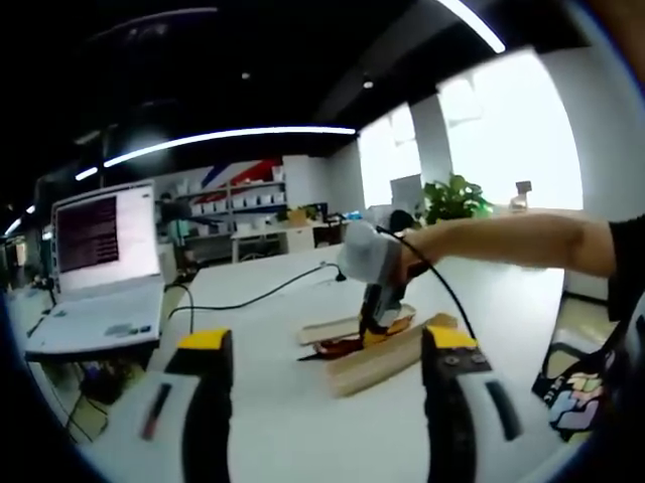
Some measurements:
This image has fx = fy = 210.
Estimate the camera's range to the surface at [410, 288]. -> 20.8 inches
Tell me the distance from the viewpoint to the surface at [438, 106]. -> 86.3 inches
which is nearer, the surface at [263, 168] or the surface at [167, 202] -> the surface at [167, 202]
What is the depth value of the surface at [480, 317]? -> 12.5 inches
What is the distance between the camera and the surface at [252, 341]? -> 13.9 inches
